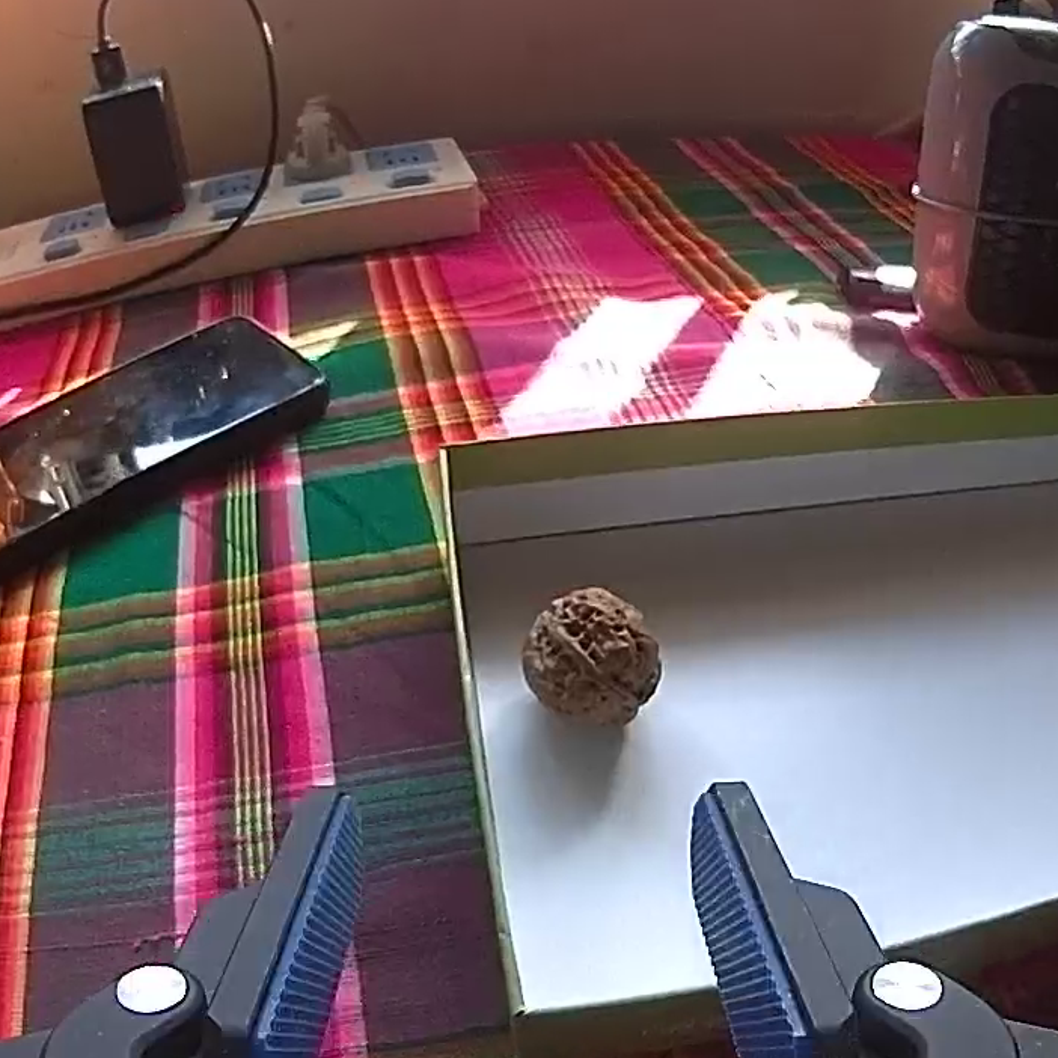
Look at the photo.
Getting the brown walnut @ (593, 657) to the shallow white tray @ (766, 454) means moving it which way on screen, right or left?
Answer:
right
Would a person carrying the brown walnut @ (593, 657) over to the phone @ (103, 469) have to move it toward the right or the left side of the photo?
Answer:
left
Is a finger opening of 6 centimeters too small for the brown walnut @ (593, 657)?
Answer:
no
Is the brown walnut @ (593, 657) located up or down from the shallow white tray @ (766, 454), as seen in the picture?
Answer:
down
